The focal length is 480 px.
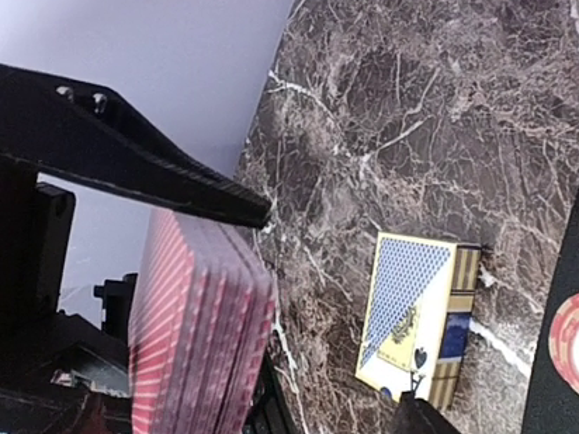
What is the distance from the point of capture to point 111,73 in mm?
497

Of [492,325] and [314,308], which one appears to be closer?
[492,325]

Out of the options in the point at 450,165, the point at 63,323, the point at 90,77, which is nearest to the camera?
the point at 63,323

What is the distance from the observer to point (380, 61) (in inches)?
12.94

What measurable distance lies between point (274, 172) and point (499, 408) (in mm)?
323

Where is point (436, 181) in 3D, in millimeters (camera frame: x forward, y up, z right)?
(270, 19, 85)

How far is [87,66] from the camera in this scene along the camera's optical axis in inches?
19.04

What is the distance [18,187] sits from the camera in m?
0.133

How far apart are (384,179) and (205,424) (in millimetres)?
247

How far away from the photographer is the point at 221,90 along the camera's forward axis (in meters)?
0.547

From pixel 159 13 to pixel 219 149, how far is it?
186mm

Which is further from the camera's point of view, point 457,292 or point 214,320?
point 457,292

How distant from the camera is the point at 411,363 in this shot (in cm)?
24.1

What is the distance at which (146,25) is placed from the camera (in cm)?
47.9

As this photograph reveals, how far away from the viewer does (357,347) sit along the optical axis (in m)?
0.319

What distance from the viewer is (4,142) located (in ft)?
0.326

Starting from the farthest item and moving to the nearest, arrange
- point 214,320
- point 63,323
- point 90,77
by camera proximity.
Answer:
point 90,77 → point 63,323 → point 214,320

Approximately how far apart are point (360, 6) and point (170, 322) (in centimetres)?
33.5

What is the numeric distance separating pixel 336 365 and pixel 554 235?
193 mm

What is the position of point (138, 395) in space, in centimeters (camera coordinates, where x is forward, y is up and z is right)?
(11.8, -4.8, -3.9)

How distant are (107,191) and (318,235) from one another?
0.283m

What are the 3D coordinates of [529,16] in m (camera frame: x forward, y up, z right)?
(0.210, 0.099, 0.124)

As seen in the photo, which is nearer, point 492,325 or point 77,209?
point 492,325
